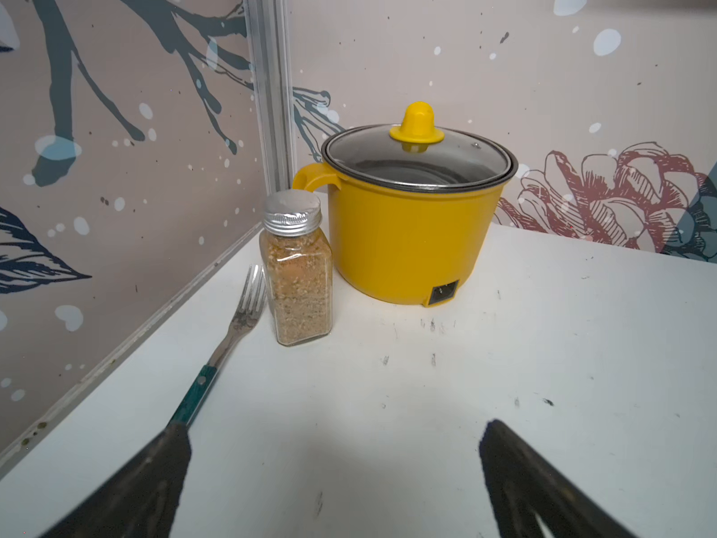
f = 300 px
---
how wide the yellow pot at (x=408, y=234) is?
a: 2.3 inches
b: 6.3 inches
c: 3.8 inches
b: 6.3 inches
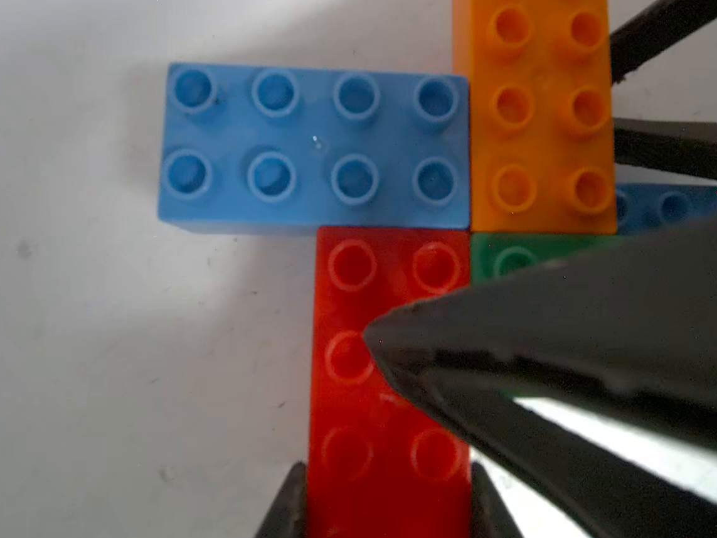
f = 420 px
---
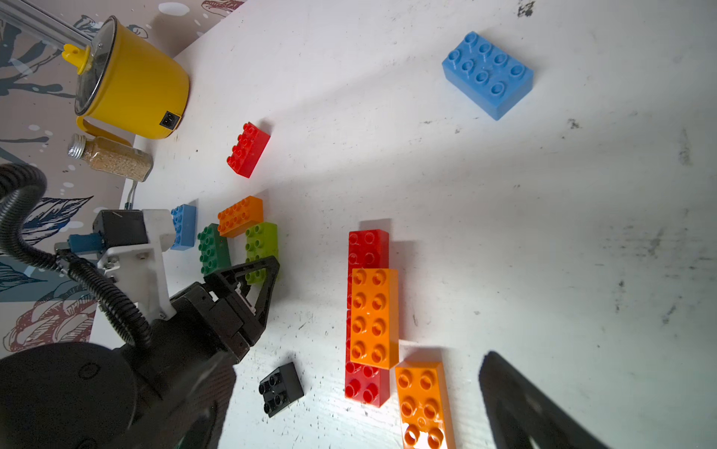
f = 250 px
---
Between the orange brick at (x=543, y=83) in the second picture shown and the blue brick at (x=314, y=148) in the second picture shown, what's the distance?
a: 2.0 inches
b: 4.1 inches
a: 2.0 inches
